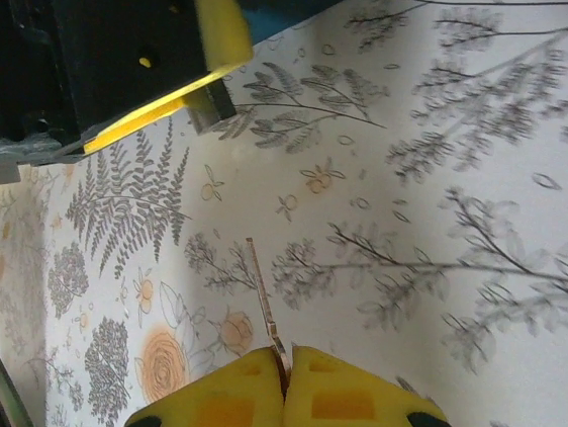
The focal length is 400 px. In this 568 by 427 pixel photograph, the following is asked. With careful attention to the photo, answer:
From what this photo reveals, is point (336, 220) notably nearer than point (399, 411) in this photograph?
No

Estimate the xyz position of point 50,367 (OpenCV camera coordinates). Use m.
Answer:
(-0.172, 0.114, 0.283)

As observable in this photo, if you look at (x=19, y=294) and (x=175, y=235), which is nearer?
(x=175, y=235)

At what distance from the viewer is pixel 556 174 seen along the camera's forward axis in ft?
0.31

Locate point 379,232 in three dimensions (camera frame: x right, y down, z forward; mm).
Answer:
(30, 6, 123)

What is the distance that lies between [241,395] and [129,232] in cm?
18.0

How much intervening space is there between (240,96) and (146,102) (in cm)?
8.2

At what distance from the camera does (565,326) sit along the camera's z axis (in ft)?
0.29

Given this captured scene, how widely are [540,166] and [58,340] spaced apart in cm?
30.9

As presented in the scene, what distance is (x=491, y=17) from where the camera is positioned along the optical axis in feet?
0.36

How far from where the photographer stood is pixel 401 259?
117 millimetres

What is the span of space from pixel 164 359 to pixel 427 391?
5.10 inches

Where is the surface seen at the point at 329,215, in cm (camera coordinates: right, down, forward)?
(1.6, 0.1, 13.6)

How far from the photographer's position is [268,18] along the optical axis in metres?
0.16

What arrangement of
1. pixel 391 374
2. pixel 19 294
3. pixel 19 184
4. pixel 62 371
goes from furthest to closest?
pixel 19 184
pixel 19 294
pixel 62 371
pixel 391 374

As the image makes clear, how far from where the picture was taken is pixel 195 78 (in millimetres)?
108

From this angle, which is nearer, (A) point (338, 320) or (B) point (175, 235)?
(A) point (338, 320)

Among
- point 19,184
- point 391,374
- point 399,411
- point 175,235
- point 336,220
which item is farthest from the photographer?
point 19,184

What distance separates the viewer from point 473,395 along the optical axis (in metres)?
0.10

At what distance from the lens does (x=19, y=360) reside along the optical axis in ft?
1.08

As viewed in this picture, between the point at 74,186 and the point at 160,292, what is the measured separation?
0.488 feet

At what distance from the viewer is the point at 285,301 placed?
0.473ft

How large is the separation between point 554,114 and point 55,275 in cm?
32.4
